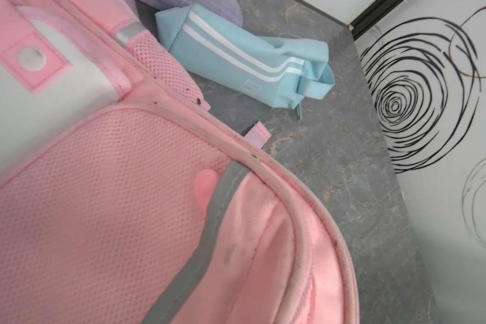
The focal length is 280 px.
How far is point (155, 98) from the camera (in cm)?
19.0
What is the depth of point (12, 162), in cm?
14.9
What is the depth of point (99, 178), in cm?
15.8
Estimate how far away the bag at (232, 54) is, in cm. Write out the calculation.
Physical size ~ 23.9 cm
Edges: (159, 33), (333, 84)
Size in the image = sqrt((333 - 159)**2 + (84 - 33)**2) = 181 px
Depth = focal length * physical size / size in the image = 280 * 23.9 / 181 = 37.0 cm
